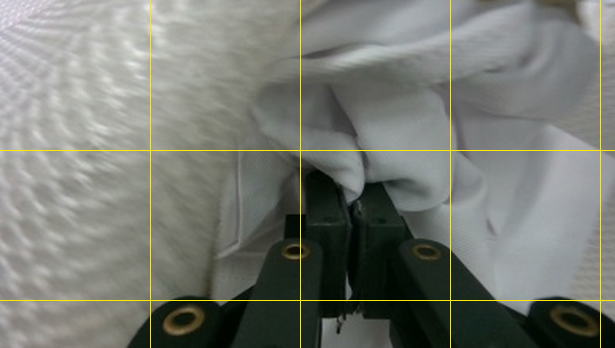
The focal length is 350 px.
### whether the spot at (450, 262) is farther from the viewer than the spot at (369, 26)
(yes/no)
no

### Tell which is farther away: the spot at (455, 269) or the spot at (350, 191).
I think the spot at (350, 191).

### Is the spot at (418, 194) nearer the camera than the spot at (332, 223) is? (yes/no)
no

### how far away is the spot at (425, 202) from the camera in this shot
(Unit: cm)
Depth: 10.5 centimetres.

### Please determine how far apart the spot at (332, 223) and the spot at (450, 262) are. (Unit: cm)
roughly 2.5 centimetres

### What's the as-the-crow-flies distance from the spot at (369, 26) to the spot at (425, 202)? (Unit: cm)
They're about 5.3 centimetres apart.

